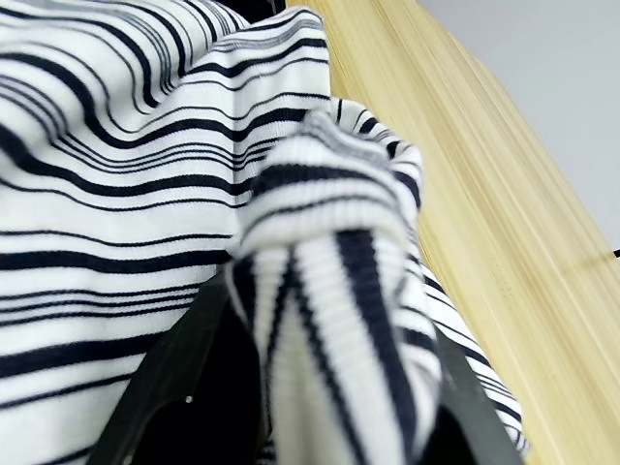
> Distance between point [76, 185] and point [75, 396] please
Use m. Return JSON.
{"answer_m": 0.054}
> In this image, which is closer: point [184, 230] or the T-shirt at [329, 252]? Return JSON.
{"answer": "T-shirt at [329, 252]"}
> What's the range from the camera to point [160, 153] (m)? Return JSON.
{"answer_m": 0.094}
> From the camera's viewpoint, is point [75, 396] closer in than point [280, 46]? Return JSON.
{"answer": true}
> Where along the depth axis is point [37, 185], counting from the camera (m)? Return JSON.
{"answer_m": 0.075}
